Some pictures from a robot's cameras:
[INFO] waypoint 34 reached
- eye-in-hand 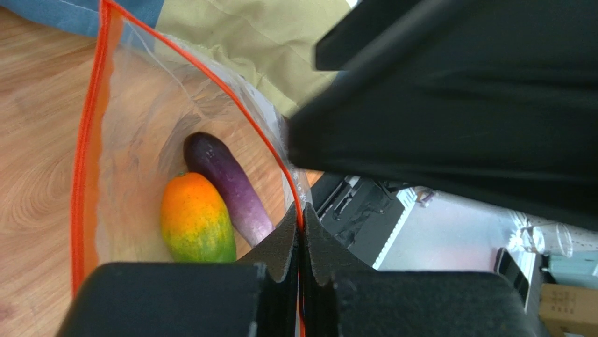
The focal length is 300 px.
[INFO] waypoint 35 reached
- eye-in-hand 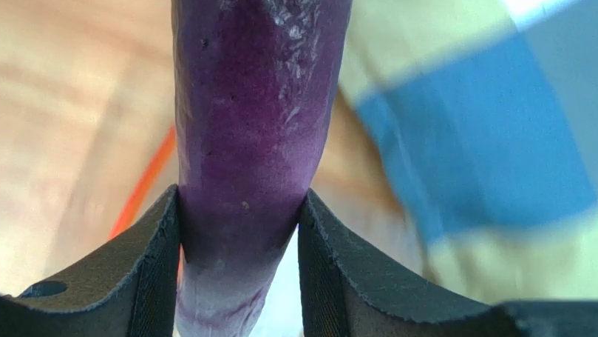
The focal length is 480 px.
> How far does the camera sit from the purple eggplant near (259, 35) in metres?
0.093 m
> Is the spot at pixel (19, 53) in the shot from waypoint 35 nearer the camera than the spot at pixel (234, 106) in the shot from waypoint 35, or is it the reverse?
The spot at pixel (234, 106) in the shot from waypoint 35
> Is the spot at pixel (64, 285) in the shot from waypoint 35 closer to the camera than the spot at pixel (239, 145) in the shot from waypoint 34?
Yes
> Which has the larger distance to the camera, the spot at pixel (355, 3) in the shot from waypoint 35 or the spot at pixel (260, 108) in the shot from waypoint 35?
The spot at pixel (355, 3) in the shot from waypoint 35
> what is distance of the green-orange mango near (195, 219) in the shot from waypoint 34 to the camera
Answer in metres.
0.255 m
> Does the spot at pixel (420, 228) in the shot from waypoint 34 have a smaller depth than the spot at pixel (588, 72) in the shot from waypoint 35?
No
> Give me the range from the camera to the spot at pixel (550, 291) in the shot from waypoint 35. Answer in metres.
0.422 m
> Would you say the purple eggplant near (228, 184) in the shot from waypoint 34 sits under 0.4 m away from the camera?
Yes
